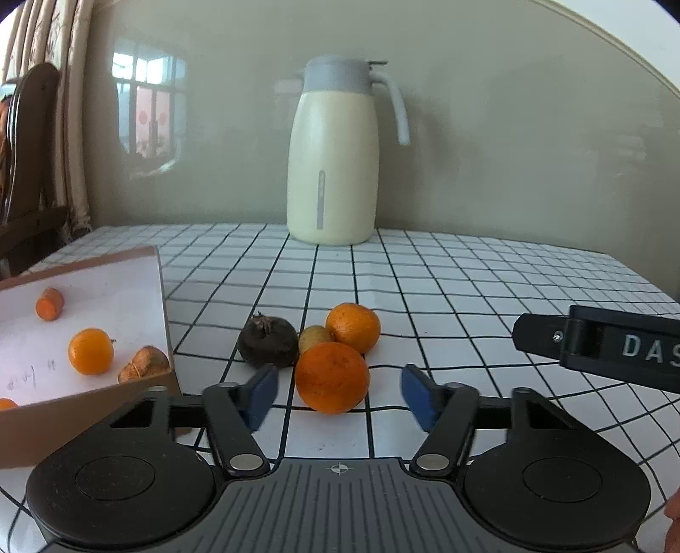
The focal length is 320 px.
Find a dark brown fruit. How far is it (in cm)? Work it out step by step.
Position in the image: (265, 338)
Opposite edges: (238, 339), (297, 341)
Span in the image = sqrt((297 - 238)^2 + (341 - 339)^2) = 59 px
Physical span: about 4.1 cm
Distance = focal length * physical span / span in the image = 320 * 4.1 / 59 = 22.2 cm
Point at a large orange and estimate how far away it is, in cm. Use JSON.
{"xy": [331, 375], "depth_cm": 16.2}
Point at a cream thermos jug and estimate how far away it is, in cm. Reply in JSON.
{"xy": [334, 150], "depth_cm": 38.4}
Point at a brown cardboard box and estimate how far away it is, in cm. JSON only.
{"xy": [114, 292], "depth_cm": 27.3}
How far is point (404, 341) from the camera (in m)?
0.248
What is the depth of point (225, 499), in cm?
4.8
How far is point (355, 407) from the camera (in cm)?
18.3
